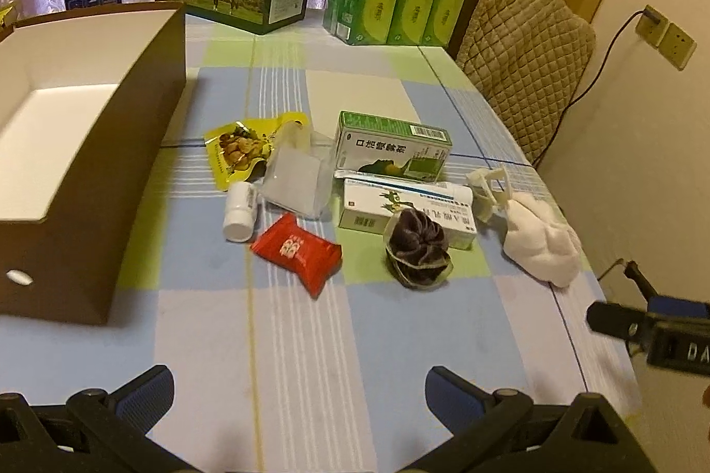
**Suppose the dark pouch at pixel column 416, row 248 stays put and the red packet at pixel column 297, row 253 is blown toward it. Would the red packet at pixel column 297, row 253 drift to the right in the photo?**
Yes.

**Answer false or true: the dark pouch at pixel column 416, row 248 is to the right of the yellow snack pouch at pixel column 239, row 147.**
True.

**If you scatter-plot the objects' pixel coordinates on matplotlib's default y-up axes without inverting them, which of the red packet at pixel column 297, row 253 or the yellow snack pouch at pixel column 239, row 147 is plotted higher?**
The red packet.

